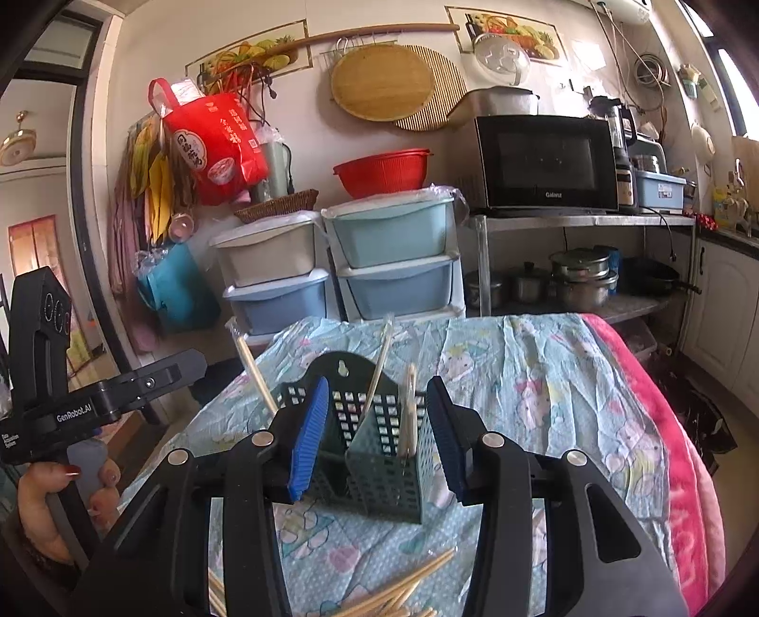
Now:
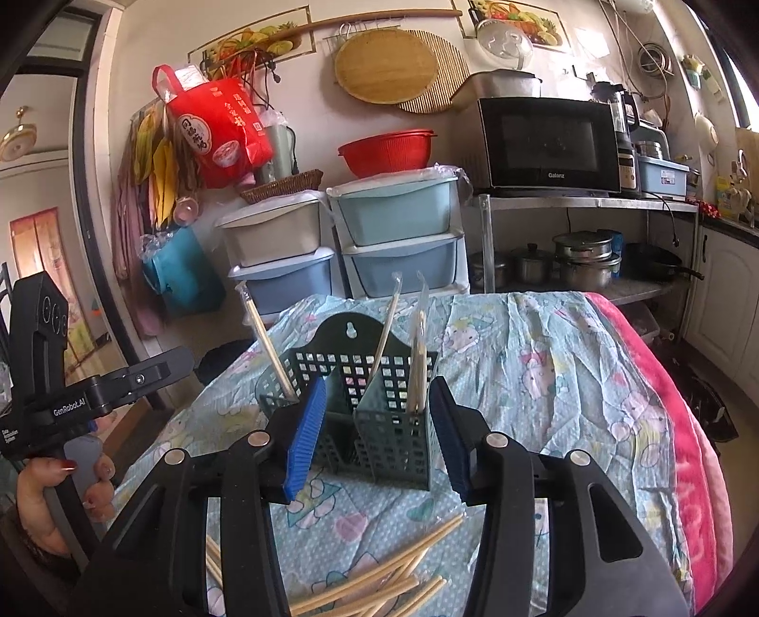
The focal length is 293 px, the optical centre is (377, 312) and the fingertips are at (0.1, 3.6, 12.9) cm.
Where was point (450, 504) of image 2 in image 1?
[442, 538]
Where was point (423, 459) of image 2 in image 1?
[415, 497]
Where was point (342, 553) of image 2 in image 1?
[335, 584]
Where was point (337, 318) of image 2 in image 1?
[328, 356]
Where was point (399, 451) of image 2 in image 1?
[391, 489]
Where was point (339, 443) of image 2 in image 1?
[331, 478]
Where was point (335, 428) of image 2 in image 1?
[327, 465]
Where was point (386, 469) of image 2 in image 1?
[379, 504]
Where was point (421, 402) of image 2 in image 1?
[413, 446]
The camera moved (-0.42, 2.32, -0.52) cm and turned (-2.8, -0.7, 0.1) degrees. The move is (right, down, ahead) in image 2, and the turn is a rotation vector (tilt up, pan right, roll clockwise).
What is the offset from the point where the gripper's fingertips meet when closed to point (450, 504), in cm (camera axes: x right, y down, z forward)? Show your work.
In image 1: (442, 538)
Lens distortion: too large to triangulate
Estimated depth ≈ 22.7 cm
Right of the camera ≈ 7.0 cm
Down from the camera ≈ 18.2 cm
From the fingertips = (right, down, depth) - fingertips = (7.0, 18.2, 22.7) - (0.1, 3.6, 12.9) = (6.9, 14.6, 9.8) cm
Between the fingers? no
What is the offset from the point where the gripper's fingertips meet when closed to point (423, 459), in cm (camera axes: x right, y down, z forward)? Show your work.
In image 1: (415, 497)
Lens distortion: too large to triangulate
Estimated depth ≈ 23.6 cm
Right of the camera ≈ 4.1 cm
Down from the camera ≈ 13.2 cm
From the fingertips = (right, down, depth) - fingertips = (4.1, 13.2, 23.6) - (0.1, 3.6, 12.9) = (4.0, 9.6, 10.7) cm
Between the fingers? no
